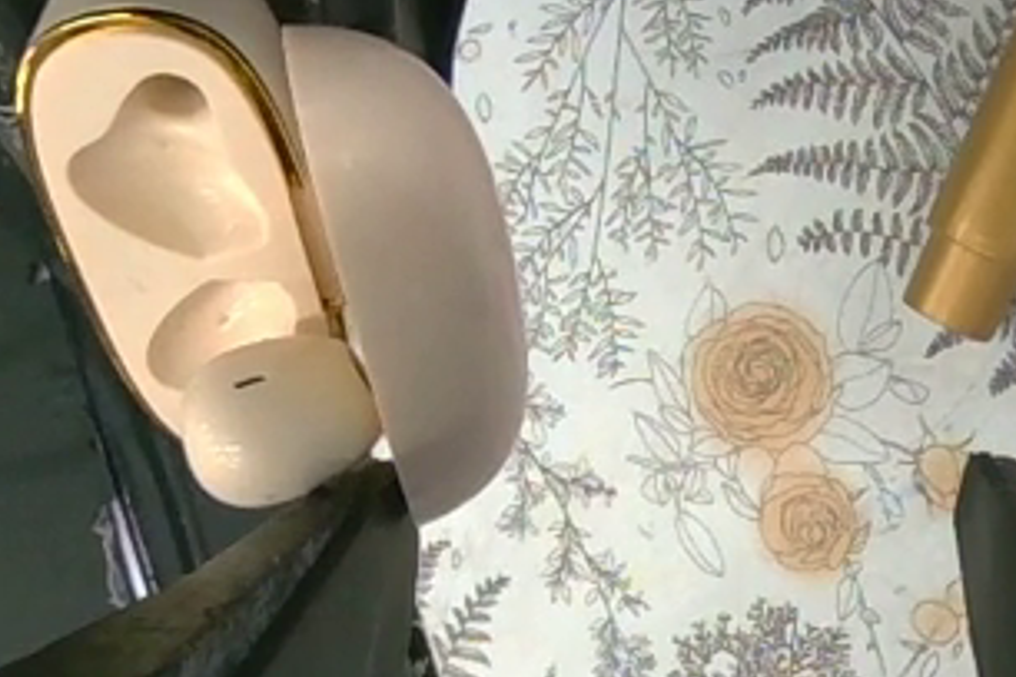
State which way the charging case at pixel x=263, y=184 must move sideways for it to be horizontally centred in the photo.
right

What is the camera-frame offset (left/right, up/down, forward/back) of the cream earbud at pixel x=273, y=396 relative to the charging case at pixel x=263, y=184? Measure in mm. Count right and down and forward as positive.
[1, 19, -1]

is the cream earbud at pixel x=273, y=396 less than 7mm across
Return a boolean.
False

